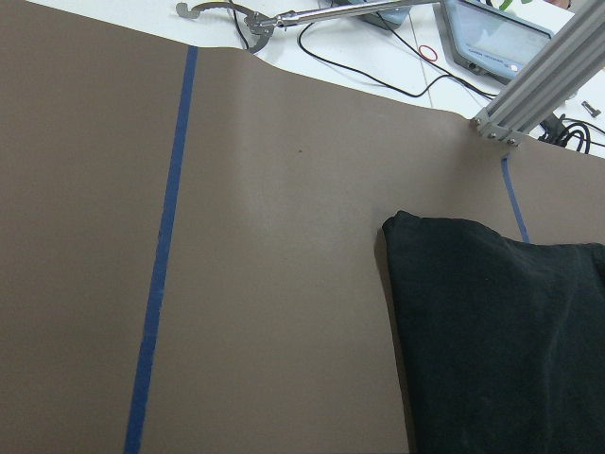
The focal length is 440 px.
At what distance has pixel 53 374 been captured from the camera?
0.284 metres

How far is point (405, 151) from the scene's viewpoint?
510 mm

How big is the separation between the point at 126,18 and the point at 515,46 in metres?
0.770

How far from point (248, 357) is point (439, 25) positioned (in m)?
0.839

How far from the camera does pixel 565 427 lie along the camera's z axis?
1.314 feet

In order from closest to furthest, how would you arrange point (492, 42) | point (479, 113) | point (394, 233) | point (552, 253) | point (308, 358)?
point (308, 358) < point (394, 233) < point (552, 253) < point (479, 113) < point (492, 42)

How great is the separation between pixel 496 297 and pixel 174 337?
30.1 centimetres

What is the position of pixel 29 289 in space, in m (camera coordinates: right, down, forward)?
(-0.189, 0.042, 0.303)

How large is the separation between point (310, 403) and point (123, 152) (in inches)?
10.23

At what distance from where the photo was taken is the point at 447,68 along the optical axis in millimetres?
836

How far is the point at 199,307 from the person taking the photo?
1.108ft

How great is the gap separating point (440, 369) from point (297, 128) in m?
0.275

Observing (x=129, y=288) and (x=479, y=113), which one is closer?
(x=129, y=288)

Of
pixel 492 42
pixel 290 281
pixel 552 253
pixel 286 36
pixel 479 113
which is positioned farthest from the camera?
pixel 492 42

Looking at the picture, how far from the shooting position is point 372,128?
1.677 feet

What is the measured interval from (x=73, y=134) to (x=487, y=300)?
0.404 metres

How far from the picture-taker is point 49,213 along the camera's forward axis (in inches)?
13.15

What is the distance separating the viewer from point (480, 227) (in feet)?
1.493

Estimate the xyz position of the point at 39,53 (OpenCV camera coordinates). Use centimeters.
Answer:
(-24.2, -16.2, 40.2)

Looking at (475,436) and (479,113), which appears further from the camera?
(479,113)

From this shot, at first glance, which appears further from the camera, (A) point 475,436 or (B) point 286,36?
(B) point 286,36

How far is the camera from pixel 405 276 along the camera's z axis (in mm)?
414

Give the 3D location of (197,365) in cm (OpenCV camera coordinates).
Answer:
(-7.6, 9.8, 31.7)
